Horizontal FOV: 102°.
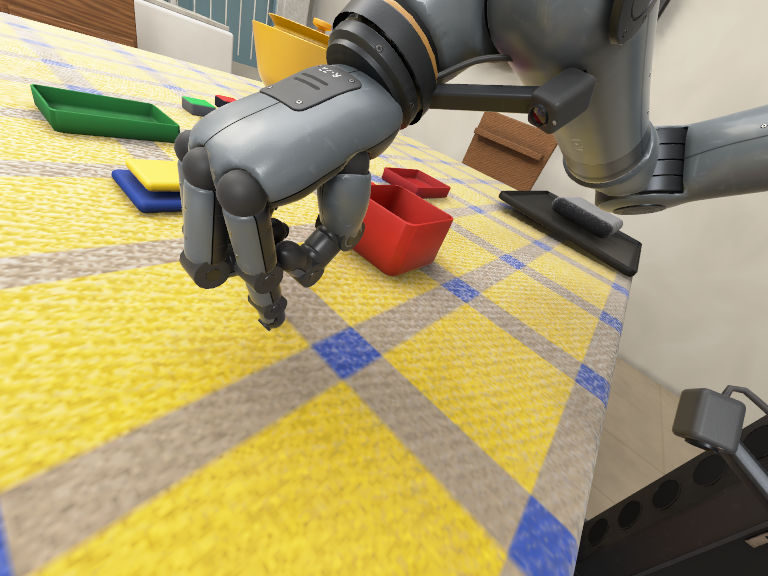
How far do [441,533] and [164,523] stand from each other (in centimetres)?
12.2

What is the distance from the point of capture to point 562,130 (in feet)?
0.76

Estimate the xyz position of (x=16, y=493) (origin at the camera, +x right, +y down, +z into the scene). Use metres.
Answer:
(-0.139, 0.078, 0.118)

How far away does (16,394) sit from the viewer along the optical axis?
0.14m

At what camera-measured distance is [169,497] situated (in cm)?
13.1

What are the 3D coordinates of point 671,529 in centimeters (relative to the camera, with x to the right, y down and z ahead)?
(46.4, 39.0, 50.3)

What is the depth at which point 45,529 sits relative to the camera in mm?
113

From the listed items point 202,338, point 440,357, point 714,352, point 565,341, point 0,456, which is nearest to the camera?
point 0,456

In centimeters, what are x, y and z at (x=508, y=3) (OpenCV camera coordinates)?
(5.7, -13.1, 14.3)

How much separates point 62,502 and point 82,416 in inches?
1.46

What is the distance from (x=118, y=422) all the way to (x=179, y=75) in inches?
40.59

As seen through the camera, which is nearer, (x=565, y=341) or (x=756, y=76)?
(x=565, y=341)

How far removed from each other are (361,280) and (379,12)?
20.9 cm

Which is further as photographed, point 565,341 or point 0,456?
point 565,341

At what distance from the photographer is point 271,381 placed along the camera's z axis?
0.19 meters

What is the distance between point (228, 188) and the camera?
119 mm

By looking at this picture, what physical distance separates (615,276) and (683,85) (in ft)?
5.48

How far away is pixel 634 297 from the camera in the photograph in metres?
1.87

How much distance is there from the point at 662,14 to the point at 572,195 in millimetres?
890

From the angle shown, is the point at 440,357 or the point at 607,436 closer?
the point at 440,357

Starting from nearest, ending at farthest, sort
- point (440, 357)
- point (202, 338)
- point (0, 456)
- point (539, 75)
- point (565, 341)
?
1. point (0, 456)
2. point (539, 75)
3. point (202, 338)
4. point (440, 357)
5. point (565, 341)

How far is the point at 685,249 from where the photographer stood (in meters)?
1.68

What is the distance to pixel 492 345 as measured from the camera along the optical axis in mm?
297
